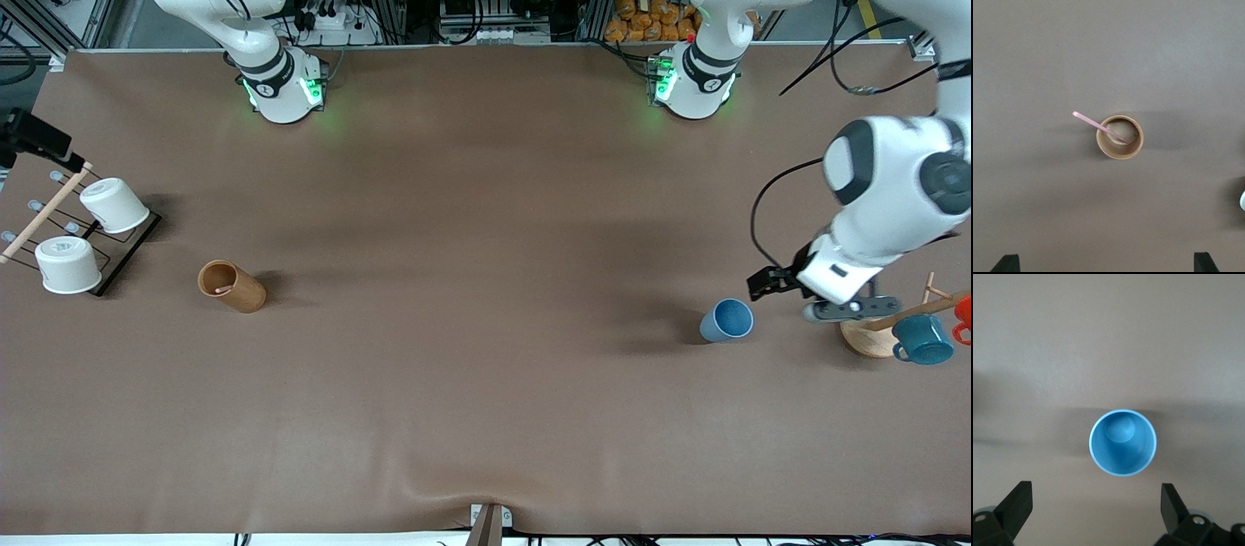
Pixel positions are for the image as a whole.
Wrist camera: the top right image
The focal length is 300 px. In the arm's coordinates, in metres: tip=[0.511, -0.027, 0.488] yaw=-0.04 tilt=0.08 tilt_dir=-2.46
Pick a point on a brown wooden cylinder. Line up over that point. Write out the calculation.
Brown wooden cylinder: at (1120, 137)
Where the gripper would land: (1132, 144)
Offset right in the image ≈ -0.026 m
Offset up in the image ≈ 0.010 m
Image right, in the arm's axes = (cos(yaw), sin(yaw)) = (cos(-0.04), sin(-0.04)) = (0.999, -0.040)
Image up, in the arm's axes = (-sin(yaw), cos(yaw)) = (0.040, 0.999)
Move = offset right × image right + offset up × image up = -0.026 × (0.999, -0.040) + 0.010 × (0.040, 0.999) = (-0.026, 0.011) m
Target = tip + move = (0.511, -0.027) + (-0.026, 0.011) = (0.485, -0.016) m
Length of the move = √((-0.026)² + 0.011²) = 0.028 m
Already lined up (within 0.02 m)? 0.028 ≥ 0.02, so no
